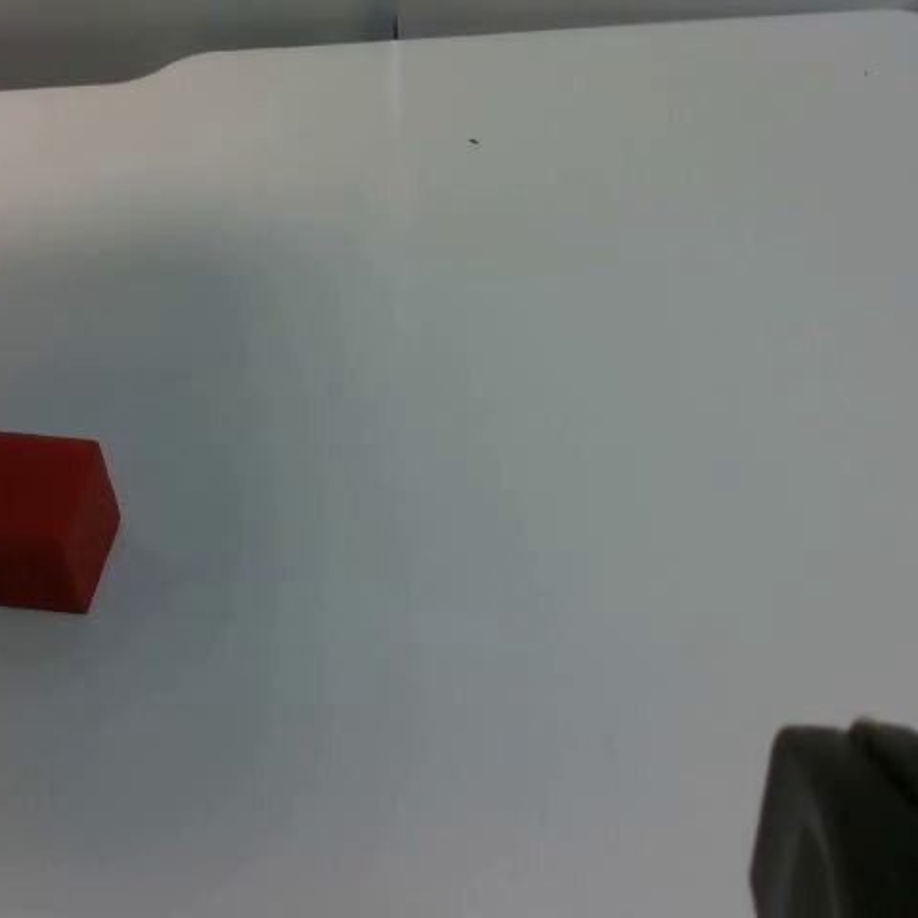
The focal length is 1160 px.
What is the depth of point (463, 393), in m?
0.534
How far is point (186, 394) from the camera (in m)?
0.536
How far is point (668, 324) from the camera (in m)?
0.562
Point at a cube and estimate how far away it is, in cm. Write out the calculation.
Position in the image: (27, 519)
Edges: (17, 608), (34, 434)
Span in the image = √((34 − 17)² + (608 − 434)²) = 175 px
True span ≈ 6.8 cm
Depth = focal length × true span ÷ span in the image = 1160 × 6.8 ÷ 175 = 45.1 cm
